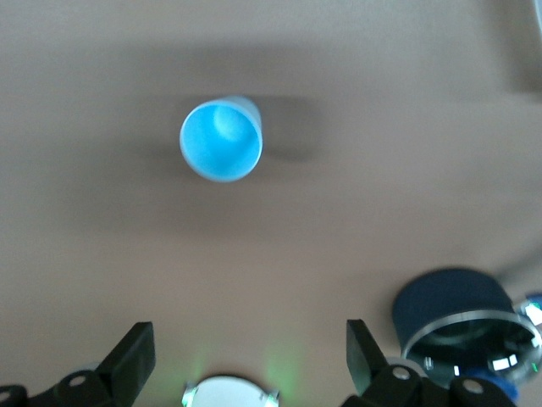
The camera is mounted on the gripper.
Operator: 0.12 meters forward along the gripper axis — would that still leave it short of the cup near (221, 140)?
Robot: Yes.
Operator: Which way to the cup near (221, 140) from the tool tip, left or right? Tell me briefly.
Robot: Horizontally, the cup near (221, 140) is offset from the gripper to the left.
